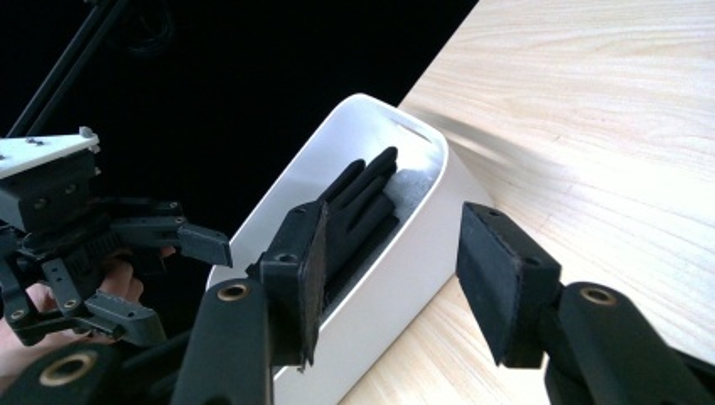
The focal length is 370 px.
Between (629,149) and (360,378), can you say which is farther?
(360,378)

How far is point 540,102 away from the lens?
33.8cm

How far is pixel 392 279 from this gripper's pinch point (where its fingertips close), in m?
0.160

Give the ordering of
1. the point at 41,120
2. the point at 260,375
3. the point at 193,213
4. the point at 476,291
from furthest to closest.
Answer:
the point at 193,213 → the point at 41,120 → the point at 476,291 → the point at 260,375

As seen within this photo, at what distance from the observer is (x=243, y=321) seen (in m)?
0.060

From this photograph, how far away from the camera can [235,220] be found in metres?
1.070

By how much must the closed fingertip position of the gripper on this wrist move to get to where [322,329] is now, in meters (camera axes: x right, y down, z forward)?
(-0.032, 0.079, 0.141)

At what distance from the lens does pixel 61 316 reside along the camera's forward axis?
0.665 feet

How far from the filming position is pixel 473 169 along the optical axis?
355 millimetres

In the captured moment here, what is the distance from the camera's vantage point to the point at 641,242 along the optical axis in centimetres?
23.2

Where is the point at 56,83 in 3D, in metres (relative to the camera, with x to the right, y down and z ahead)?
(-0.621, -0.249, 0.752)

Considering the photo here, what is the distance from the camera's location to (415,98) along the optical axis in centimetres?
47.7

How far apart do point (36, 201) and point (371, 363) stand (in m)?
0.268

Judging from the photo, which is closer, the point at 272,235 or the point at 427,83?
the point at 272,235

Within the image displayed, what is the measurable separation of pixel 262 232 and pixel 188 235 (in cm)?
17.6

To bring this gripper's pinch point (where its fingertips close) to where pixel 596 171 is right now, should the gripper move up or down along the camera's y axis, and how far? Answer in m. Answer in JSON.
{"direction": "up", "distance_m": 0.033}

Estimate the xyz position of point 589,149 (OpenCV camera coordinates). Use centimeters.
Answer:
(18.3, -4.3, 28.5)

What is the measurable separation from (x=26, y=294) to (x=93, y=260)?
0.041 metres

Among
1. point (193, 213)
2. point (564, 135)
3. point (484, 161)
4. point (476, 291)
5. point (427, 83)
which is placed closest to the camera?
point (476, 291)

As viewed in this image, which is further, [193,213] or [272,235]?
[193,213]

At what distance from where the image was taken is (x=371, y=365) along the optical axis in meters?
0.317

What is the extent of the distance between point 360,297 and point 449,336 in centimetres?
8.9

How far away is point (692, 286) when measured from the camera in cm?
20.6

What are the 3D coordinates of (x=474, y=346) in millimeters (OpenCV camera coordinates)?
(89, 107, 273)

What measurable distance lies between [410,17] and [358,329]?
37.72 inches

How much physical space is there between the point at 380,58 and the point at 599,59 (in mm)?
777

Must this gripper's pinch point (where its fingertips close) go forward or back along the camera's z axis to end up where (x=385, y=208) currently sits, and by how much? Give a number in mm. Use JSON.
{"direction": "forward", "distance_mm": 185}
